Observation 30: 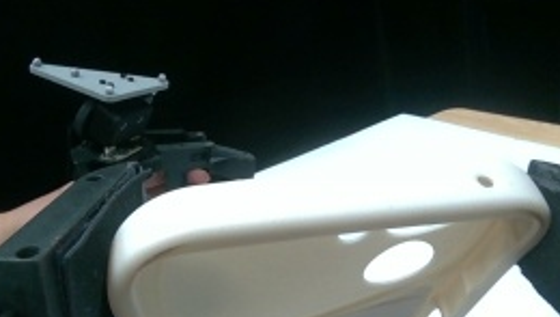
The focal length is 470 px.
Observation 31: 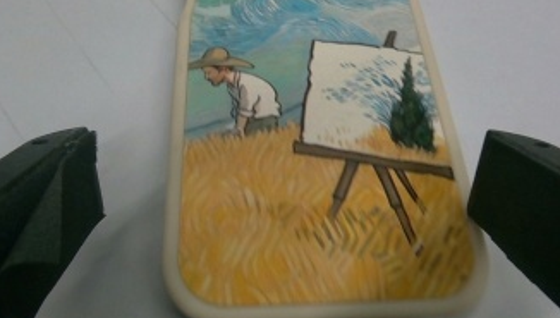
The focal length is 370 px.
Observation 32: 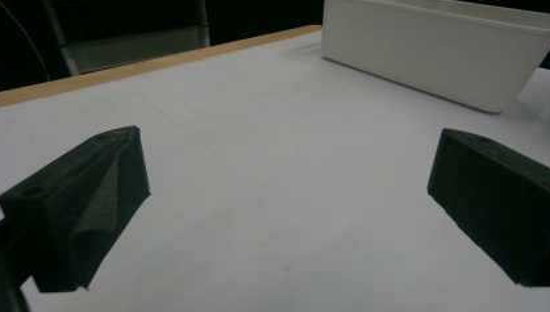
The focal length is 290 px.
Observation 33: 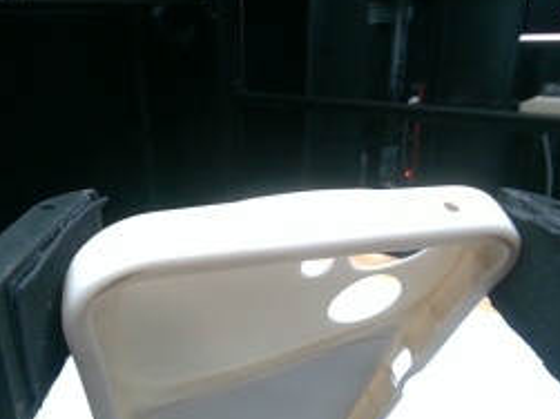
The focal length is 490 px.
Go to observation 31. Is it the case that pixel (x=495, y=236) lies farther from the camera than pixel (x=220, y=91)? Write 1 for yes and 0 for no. 0
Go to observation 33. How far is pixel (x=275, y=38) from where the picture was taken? It's about 1.56 m away.
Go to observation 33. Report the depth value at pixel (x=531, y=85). 1.61 m.
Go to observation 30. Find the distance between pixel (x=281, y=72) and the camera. That's 1.35 m.
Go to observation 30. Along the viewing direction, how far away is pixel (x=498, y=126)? Approximately 0.61 m.
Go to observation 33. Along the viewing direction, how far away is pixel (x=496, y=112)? Roughly 1.12 m from the viewpoint.
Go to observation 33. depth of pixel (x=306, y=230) Around 0.08 m.
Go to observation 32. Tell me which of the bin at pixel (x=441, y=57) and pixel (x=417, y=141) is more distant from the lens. The farther one is the bin at pixel (x=441, y=57).
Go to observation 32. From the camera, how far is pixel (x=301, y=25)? Pixel (x=301, y=25) sits about 1.50 m away.
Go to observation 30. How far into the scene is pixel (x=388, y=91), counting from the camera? Close to 1.59 m.
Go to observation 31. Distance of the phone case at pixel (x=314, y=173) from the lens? Estimated at 0.10 m.
